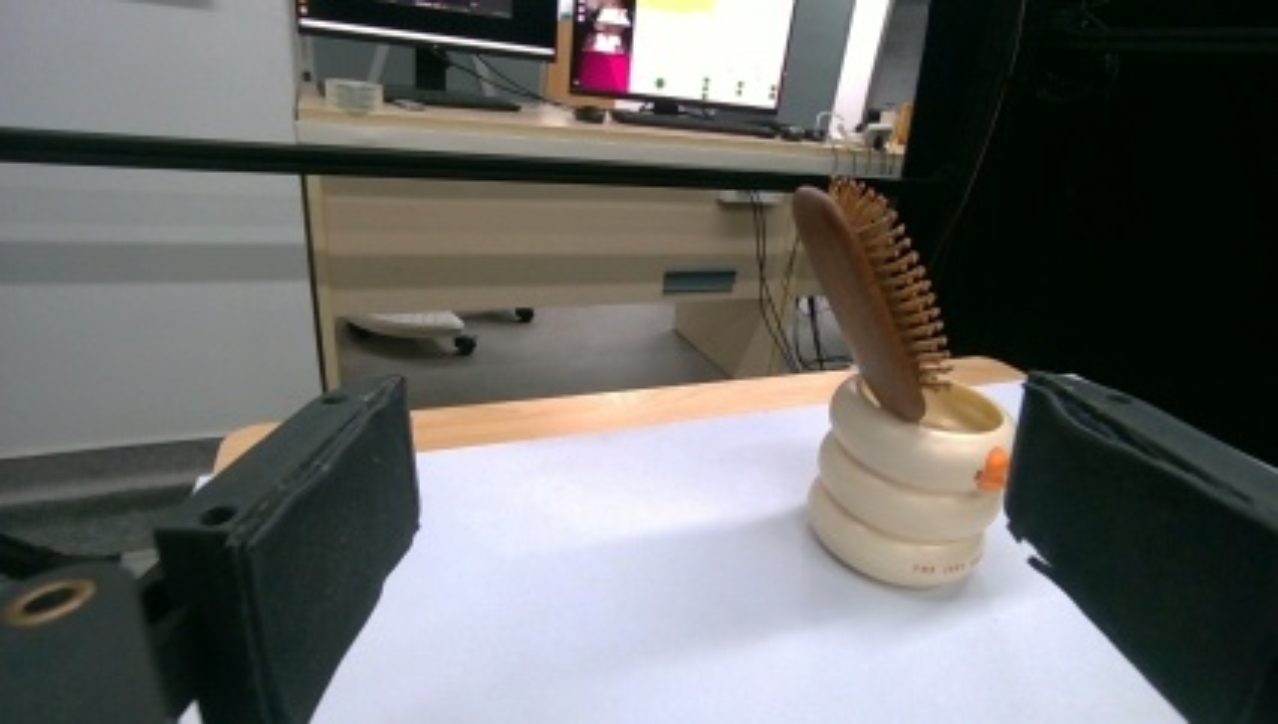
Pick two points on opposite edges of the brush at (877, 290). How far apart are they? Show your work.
Physical size ≈ 11.4 cm
Edges: (832, 184), (924, 397)
Size in the image = √((924 - 832)² + (397 - 184)²) = 232 px
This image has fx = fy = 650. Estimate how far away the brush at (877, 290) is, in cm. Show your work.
Distance from the camera = focal length × physical size / size in the image = 650 × 11.4 / 232 = 31.9 cm
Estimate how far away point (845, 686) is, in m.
0.30
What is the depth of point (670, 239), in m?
1.61
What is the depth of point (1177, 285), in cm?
127.1
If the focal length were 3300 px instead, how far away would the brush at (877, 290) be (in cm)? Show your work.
Distance from the camera = focal length × physical size / size in the image = 3300 × 11.4 / 232 = 162.2 cm
